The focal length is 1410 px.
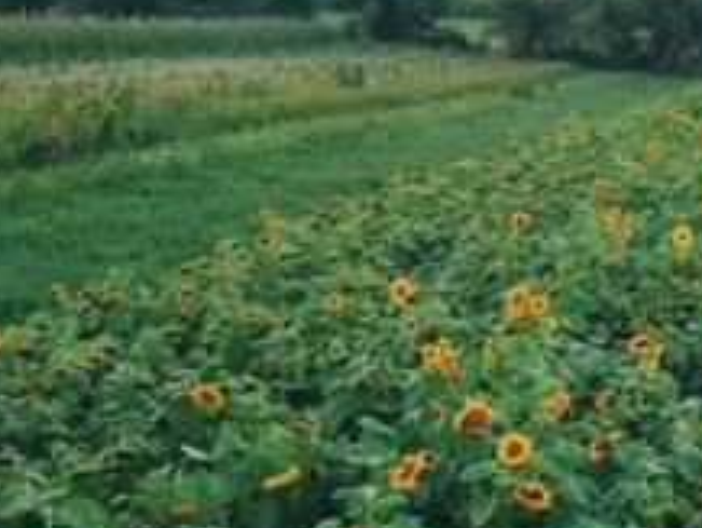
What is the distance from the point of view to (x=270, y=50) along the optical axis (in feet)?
171

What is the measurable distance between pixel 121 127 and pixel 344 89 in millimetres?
11452

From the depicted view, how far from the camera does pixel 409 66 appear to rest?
142 ft

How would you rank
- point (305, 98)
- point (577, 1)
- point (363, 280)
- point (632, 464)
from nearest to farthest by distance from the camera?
point (632, 464)
point (363, 280)
point (305, 98)
point (577, 1)

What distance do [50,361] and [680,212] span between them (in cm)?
437

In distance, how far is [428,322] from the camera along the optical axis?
558 cm

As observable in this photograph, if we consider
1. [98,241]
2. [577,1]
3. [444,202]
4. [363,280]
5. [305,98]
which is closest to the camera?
[363,280]

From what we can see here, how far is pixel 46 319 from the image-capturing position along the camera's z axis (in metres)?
6.54

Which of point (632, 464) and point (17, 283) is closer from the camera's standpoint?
point (632, 464)

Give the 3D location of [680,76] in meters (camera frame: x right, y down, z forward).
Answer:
(12.95, -7.45, 54.61)

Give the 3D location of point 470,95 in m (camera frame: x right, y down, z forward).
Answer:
(3.12, -4.39, 36.86)

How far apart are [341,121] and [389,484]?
23.1 m

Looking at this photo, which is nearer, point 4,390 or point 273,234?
point 4,390

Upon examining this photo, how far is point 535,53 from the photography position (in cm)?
5874

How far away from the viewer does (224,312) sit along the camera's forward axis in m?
6.23

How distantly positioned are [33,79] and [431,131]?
8145 millimetres

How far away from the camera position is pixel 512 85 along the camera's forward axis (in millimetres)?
40921

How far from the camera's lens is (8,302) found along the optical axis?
36.1 feet

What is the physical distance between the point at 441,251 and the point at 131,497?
434cm

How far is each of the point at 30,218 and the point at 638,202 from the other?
284 inches

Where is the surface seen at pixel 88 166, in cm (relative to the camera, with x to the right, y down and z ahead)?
(-319, -120, 1837)

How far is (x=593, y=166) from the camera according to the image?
11379 millimetres
